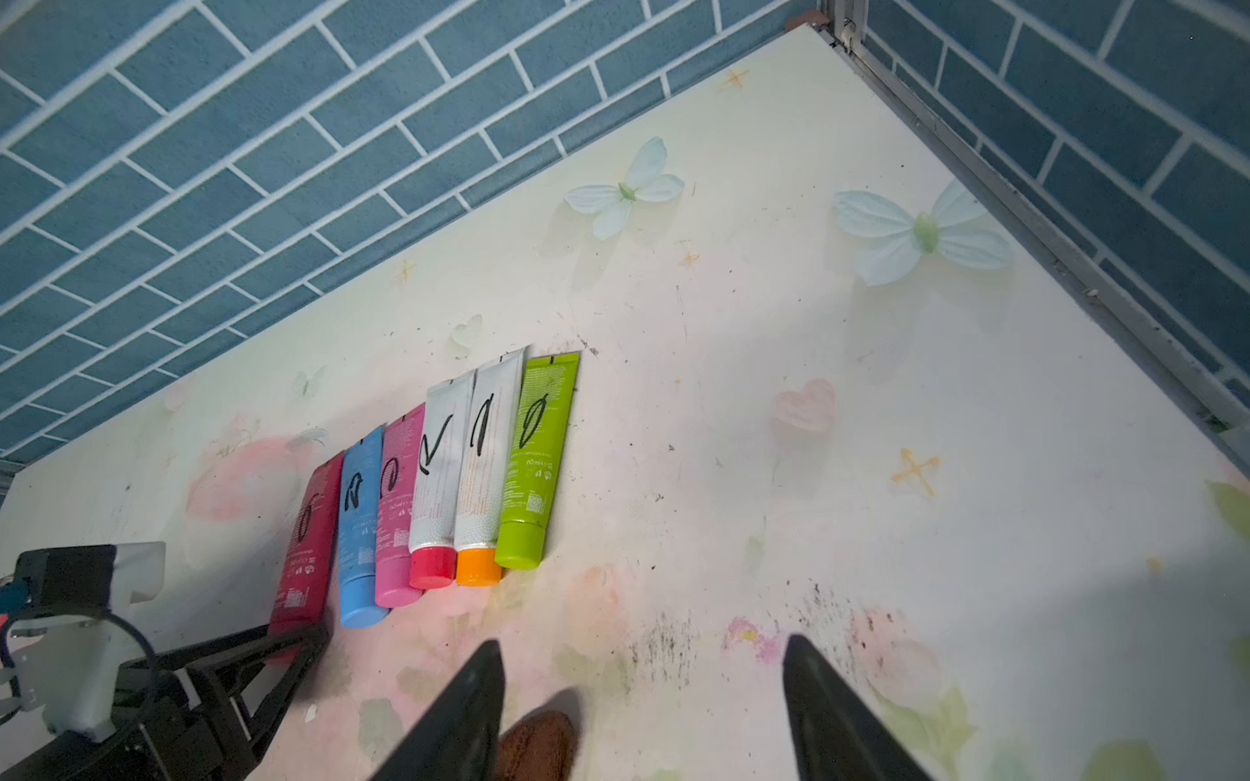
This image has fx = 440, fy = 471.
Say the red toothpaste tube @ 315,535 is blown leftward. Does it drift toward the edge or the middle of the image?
the edge
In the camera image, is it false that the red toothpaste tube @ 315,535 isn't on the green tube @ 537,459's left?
yes
